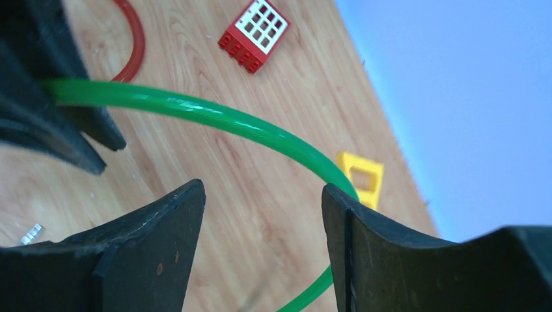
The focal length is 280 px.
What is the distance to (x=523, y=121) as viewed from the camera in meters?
0.412

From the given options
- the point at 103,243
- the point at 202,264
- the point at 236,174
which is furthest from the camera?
the point at 236,174

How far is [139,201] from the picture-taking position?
0.285 m

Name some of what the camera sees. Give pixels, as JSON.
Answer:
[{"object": "green cable", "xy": [214, 117]}]

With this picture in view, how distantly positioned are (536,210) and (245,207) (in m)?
0.464

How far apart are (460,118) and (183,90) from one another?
447 millimetres

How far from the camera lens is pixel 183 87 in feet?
1.100

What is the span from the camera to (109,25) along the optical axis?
30.4 centimetres

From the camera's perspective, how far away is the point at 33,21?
4.54 inches

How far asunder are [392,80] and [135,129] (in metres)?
0.456

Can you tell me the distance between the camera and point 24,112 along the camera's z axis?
119mm

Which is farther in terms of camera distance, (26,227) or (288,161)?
(288,161)

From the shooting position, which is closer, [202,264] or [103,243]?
[103,243]

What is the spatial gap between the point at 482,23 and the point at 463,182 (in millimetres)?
265

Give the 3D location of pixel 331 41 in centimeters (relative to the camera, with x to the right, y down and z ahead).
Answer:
(10.5, -20.3, 50.2)

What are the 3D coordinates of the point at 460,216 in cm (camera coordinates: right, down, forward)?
(35.9, 12.0, 53.0)

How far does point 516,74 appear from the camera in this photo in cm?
39.8

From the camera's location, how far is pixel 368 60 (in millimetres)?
550
